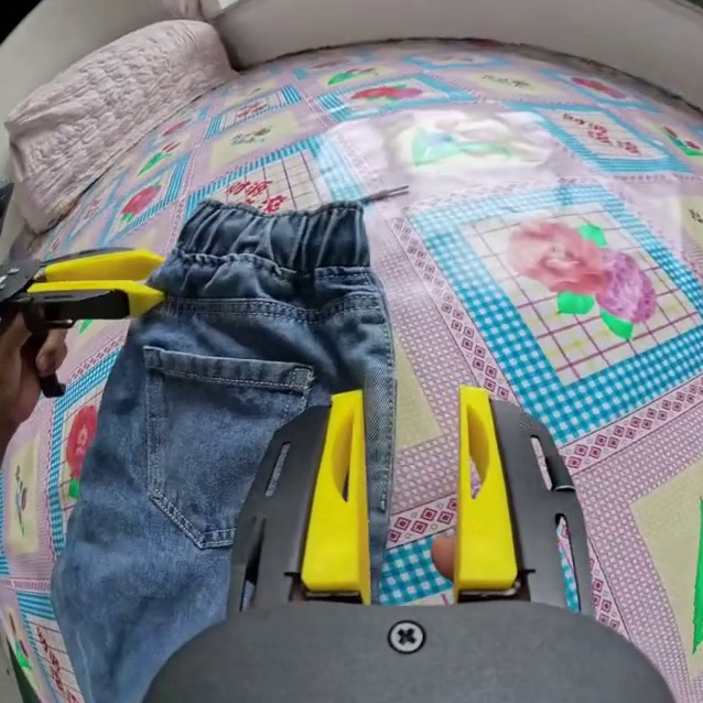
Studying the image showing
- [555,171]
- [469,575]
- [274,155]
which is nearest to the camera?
[469,575]

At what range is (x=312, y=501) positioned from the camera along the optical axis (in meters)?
0.074

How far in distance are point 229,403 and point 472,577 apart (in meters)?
0.182

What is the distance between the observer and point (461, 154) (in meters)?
0.304

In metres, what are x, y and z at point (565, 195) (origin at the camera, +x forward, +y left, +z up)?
(0.241, -0.200, 0.165)

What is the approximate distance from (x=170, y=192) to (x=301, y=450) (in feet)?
1.888

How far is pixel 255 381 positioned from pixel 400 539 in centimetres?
12.9

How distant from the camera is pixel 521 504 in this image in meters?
0.062

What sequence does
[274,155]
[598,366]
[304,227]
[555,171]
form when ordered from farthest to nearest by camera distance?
[274,155]
[555,171]
[304,227]
[598,366]

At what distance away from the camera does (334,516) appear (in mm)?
69

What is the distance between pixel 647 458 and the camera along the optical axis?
4.83 inches

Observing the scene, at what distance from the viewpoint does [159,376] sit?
210 millimetres

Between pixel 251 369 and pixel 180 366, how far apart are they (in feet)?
0.187

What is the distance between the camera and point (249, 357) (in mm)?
203

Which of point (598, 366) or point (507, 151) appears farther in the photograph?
point (507, 151)

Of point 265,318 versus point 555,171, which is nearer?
point 265,318

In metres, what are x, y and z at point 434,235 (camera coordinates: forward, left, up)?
(0.247, -0.066, 0.099)

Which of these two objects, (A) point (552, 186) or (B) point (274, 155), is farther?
(B) point (274, 155)

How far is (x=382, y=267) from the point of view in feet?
0.795

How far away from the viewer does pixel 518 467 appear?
0.072 meters

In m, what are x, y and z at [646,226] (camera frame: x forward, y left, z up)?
(0.203, -0.276, 0.140)

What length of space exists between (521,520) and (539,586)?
0.017 metres

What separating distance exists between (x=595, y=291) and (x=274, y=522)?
9.82 inches
